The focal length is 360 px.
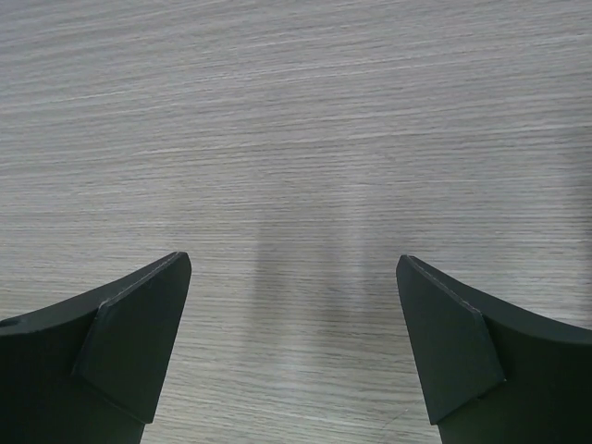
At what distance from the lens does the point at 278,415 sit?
8.34 inches

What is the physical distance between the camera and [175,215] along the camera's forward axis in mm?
252

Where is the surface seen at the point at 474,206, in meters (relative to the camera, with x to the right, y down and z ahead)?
(0.102, -0.009, 0.207)

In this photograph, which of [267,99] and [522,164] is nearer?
[522,164]

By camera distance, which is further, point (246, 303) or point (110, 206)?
point (110, 206)

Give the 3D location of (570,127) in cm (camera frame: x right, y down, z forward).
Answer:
(15.4, -5.3, 20.3)

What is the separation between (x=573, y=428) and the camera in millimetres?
60

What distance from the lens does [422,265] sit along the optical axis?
0.433 feet

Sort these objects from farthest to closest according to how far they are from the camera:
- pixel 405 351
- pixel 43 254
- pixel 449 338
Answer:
pixel 43 254, pixel 405 351, pixel 449 338

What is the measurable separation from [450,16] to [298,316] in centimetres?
21.4

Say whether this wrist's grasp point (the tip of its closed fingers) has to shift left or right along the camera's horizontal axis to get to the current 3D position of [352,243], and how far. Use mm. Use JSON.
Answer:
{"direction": "right", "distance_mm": 36}

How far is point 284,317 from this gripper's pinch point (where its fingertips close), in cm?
8.3

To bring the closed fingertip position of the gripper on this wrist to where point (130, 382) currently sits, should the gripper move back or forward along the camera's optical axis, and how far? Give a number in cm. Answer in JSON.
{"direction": "back", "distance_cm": 4.8}

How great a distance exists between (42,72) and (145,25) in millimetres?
103

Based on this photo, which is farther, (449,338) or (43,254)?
(43,254)

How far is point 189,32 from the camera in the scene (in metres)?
0.279

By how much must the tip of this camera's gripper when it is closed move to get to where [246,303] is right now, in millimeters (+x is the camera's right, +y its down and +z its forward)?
(-29, 34, 79)

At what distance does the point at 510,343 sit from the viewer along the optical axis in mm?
72

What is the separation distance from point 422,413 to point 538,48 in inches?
8.76

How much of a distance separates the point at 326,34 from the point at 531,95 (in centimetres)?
13.6

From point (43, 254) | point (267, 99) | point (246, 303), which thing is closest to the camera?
point (246, 303)

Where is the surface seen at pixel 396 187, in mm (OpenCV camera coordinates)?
(60, -21, 220)

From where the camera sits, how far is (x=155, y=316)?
118 millimetres

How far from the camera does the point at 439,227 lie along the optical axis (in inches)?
8.26

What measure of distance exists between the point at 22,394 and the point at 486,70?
0.845ft

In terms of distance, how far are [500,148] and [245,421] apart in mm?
221

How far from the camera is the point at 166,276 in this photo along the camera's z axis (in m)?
0.128
